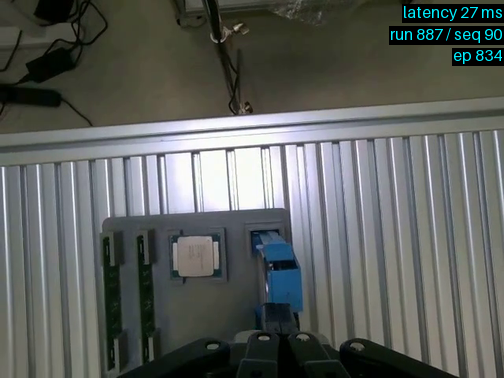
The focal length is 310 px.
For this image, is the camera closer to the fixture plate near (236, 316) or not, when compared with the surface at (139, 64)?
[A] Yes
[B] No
[A] Yes

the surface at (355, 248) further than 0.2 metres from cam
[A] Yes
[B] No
[A] Yes

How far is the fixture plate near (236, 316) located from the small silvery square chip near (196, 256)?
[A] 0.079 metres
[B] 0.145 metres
[A] 0.079 metres

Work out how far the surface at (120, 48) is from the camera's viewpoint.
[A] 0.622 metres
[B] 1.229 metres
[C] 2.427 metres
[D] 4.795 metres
[B] 1.229 metres

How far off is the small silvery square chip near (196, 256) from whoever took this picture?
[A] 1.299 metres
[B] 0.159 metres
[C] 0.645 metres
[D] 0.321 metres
[D] 0.321 metres

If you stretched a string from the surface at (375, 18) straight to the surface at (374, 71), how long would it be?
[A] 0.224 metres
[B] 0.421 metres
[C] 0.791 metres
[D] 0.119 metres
[A] 0.224 metres

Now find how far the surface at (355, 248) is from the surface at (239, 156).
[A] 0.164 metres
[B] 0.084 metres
[A] 0.164 metres

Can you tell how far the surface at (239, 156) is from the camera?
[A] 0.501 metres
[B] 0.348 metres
[B] 0.348 metres

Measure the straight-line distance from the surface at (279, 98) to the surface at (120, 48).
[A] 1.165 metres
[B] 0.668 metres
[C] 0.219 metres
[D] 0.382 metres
[B] 0.668 metres

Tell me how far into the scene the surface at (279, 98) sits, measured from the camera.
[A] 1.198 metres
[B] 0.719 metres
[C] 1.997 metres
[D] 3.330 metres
[A] 1.198 metres

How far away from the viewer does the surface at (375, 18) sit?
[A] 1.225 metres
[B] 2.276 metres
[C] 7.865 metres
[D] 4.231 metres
[A] 1.225 metres

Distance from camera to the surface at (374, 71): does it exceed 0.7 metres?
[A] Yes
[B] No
[A] Yes

